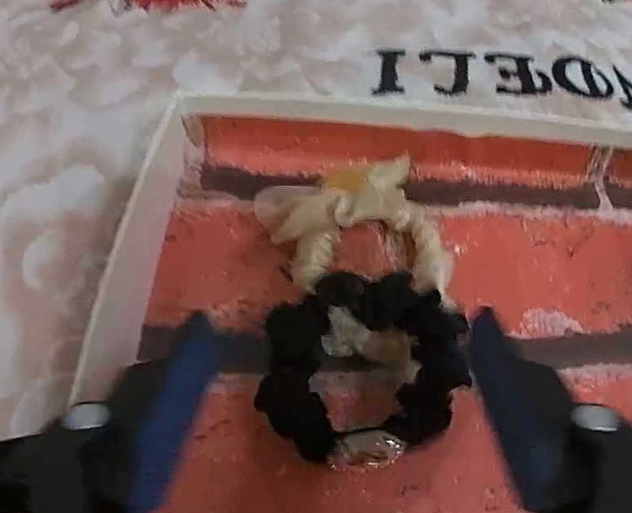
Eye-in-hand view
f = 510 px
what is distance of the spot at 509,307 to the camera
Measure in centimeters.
I'd estimate 18.7 cm.

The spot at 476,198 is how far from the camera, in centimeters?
It's about 22.1 cm away.

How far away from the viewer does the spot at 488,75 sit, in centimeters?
The spot at 488,75 sits about 28.6 cm away.

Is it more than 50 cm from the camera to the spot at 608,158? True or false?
false

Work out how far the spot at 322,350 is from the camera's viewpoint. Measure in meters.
Roughly 0.169 m from the viewpoint.

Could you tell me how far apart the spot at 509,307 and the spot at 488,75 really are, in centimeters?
Around 16.8 cm.

